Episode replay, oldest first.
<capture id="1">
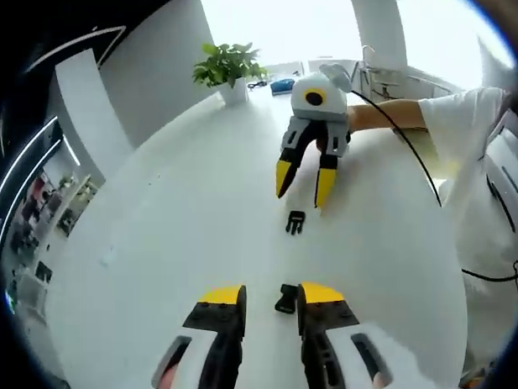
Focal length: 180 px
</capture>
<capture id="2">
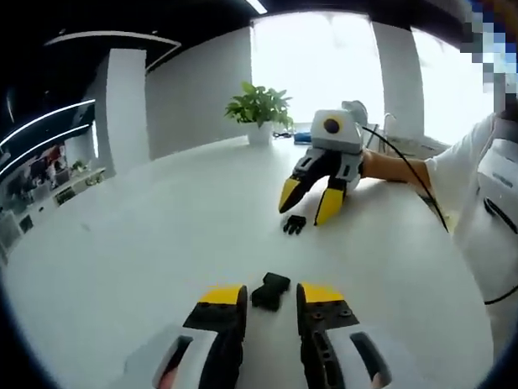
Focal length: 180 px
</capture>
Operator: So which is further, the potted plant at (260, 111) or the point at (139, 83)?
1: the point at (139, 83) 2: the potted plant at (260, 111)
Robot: 1
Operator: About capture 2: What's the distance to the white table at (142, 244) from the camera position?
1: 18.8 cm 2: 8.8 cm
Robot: 1
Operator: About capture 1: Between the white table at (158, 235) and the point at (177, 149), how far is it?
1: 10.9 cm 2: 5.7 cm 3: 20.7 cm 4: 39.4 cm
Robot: 4
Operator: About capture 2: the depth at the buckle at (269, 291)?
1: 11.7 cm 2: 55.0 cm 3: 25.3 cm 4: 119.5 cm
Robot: 1
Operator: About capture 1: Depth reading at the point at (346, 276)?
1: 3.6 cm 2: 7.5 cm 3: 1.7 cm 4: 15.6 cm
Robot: 4
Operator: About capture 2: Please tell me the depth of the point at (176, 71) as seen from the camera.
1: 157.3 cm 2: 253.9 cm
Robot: 2
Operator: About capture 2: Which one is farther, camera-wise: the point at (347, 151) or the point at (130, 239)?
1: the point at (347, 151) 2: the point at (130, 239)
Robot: 1
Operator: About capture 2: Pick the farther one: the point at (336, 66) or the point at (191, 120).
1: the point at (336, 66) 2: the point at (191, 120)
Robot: 2
